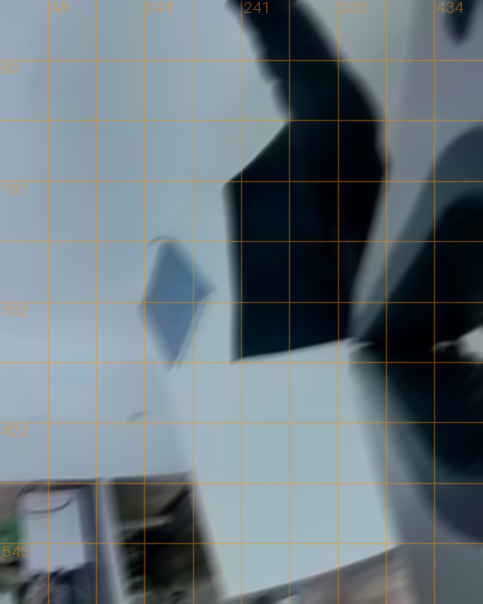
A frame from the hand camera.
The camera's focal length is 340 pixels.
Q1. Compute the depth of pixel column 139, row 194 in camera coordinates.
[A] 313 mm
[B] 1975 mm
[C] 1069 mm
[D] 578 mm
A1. [D]

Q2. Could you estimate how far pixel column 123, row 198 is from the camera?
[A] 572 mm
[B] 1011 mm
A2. [A]

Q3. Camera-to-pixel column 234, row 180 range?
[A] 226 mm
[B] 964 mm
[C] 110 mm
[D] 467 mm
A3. [D]

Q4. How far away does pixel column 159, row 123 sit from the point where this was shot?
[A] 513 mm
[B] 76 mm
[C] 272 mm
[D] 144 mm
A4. [A]

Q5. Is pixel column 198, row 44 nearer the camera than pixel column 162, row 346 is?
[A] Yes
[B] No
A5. [A]

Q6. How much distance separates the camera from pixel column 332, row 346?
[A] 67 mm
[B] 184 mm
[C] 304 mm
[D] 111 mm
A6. [C]

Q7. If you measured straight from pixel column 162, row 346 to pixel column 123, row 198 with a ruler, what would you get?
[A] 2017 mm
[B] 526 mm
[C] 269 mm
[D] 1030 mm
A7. [C]

